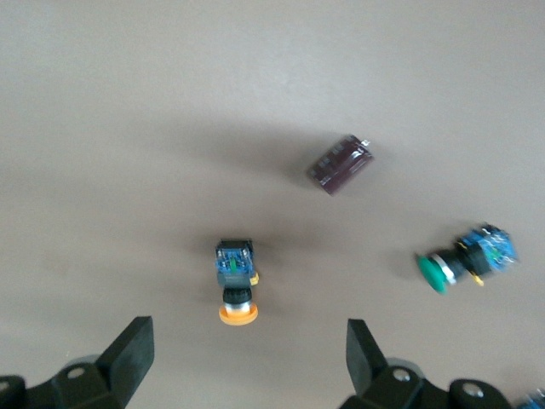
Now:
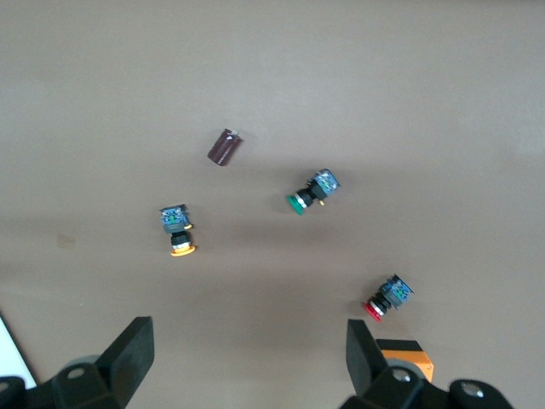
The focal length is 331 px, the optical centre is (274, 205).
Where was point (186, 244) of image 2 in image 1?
[246, 306]
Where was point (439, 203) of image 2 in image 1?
out of view
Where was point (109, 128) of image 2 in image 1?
[152, 99]
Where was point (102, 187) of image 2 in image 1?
[125, 193]
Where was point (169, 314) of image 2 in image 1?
[195, 389]
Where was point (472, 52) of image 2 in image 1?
out of view
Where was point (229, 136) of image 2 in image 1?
[358, 150]
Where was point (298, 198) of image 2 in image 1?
[443, 266]
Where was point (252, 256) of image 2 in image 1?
[339, 330]
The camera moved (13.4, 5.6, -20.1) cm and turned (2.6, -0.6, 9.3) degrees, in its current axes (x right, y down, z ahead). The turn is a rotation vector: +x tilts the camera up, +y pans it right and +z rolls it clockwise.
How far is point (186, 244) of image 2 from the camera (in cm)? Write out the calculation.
In image 1: (246, 306)
Lens distortion: small
With the camera's turn undone = (246, 306) rotated by (-2.6, 0.6, -9.3) degrees = (267, 326)
Parallax in y = 326 − 244 = 82 px
Pixels from centre = 326 − 205 = 121 px
Depth = (focal length × move down − pixels from centre × move ahead) / parallax = (331 × 5.6 − 121 × (-20.1)) / 82 = (1853.6 − (-2432.1)) / 82 = 4285.7 / 82 = 52.3 cm
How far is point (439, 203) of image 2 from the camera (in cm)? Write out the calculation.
In image 1: out of view, so can't triangulate
Depth ≈ 52.9 cm
